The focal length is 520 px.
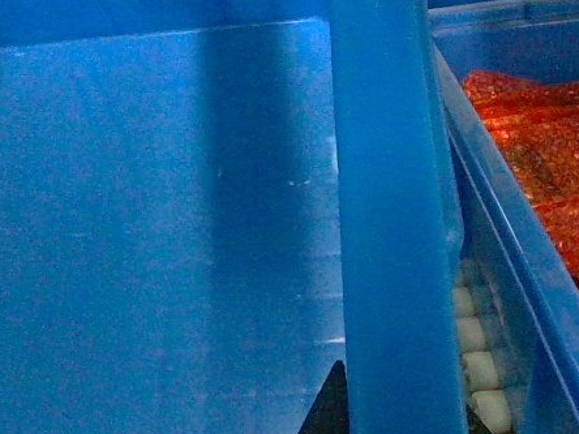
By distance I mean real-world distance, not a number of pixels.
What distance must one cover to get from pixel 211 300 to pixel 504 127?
302 millimetres

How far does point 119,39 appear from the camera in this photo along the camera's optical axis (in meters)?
0.32

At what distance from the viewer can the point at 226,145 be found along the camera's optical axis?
0.910ft

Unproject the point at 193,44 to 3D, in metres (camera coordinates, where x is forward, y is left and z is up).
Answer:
(0.307, 0.053, 0.097)

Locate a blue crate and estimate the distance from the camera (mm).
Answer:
(566, 319), 189 mm

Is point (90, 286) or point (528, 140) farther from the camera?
point (528, 140)

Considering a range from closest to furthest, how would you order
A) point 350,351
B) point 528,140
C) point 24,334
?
point 350,351 < point 24,334 < point 528,140

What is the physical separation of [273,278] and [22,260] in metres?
0.13

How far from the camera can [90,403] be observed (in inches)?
9.06

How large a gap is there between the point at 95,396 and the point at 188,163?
120 mm

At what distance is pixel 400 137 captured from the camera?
0.08m

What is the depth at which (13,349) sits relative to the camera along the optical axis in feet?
0.81

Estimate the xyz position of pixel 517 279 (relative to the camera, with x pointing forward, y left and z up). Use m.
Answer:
(0.216, -0.098, -0.027)

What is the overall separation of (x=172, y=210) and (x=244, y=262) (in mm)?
48

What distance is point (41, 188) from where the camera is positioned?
11.25 inches

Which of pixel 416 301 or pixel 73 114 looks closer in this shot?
pixel 416 301

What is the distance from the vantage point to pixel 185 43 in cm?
30.9

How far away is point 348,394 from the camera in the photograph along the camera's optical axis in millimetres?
69
